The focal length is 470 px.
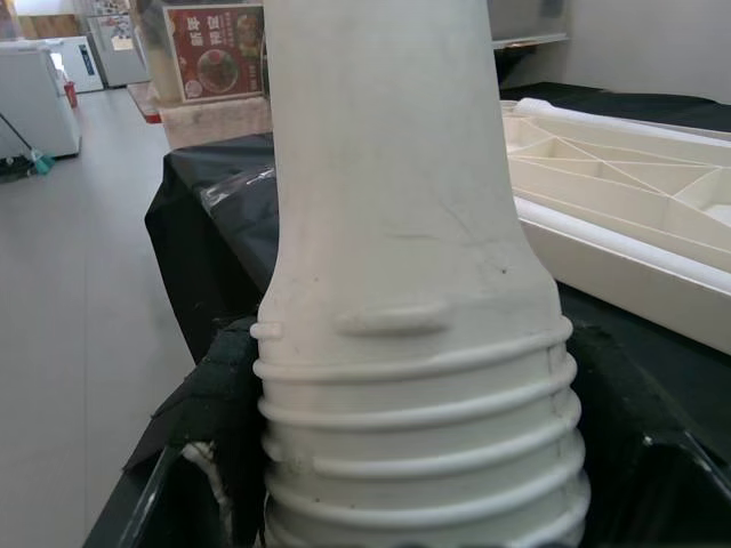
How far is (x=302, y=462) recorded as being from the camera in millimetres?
63

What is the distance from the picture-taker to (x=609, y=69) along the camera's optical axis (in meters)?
0.858

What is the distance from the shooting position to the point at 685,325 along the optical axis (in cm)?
25.8

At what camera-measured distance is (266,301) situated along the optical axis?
0.071 m

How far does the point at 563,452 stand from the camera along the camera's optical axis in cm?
6.4

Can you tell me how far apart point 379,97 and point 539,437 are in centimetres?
5.0

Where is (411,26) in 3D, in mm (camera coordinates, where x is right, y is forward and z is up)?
(6, 62, 33)

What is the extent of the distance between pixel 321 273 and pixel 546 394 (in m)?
0.035

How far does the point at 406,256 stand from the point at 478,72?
29 mm

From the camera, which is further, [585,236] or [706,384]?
[585,236]

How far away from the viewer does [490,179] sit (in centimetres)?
6.7

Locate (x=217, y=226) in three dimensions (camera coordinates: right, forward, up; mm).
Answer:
(-148, 457, 46)

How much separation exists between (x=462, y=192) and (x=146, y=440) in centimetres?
5.4

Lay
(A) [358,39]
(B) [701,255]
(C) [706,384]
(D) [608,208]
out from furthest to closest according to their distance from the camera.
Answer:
(D) [608,208], (B) [701,255], (C) [706,384], (A) [358,39]

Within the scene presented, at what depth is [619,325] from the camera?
0.906 ft

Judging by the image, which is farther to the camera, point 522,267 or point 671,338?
point 671,338

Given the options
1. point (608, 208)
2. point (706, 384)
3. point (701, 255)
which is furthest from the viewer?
point (608, 208)

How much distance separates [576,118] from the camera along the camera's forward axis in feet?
1.834

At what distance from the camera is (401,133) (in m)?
0.062

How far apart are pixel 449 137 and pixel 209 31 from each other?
1.064m

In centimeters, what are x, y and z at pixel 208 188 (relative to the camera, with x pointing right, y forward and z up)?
(-17.9, 52.3, 9.6)

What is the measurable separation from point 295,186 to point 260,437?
0.039 meters

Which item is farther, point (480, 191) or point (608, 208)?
point (608, 208)
